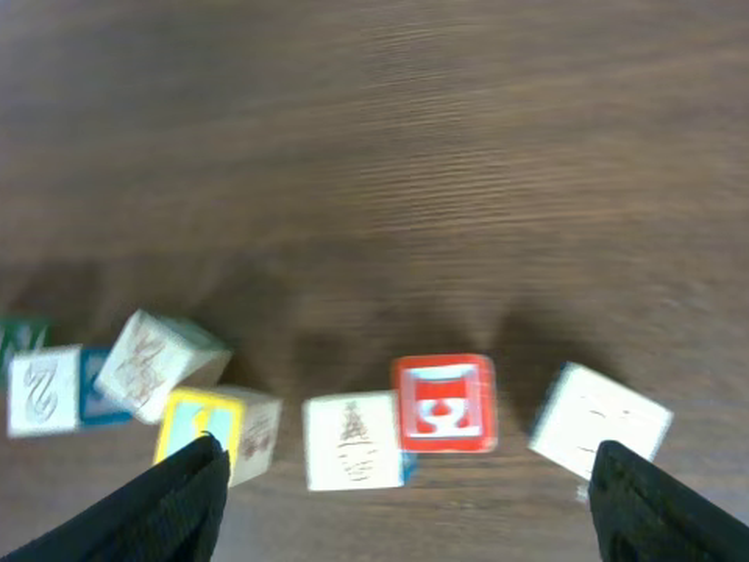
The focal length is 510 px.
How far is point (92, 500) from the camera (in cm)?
21.2
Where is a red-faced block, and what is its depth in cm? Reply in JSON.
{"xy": [447, 406], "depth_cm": 16.1}
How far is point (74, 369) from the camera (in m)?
0.189
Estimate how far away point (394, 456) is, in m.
0.162
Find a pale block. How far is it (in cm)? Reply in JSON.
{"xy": [595, 412], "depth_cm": 15.3}
